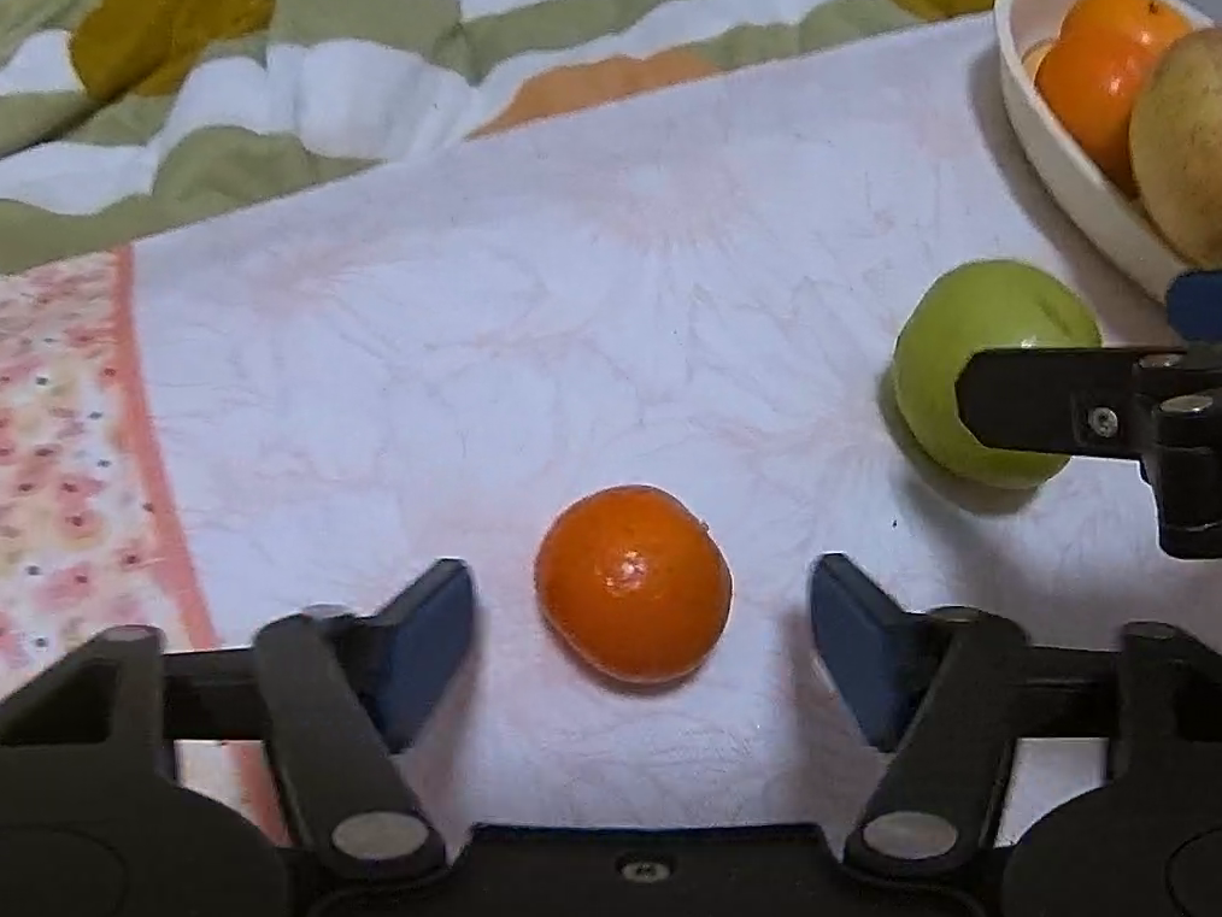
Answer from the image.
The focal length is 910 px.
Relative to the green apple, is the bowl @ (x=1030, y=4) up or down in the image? up
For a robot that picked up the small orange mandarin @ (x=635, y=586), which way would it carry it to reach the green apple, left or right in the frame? right
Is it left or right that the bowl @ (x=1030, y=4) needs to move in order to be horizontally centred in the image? left
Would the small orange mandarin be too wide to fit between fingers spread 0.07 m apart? no
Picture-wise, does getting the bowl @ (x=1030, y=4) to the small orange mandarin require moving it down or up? down
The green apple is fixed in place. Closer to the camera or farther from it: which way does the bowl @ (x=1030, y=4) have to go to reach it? closer
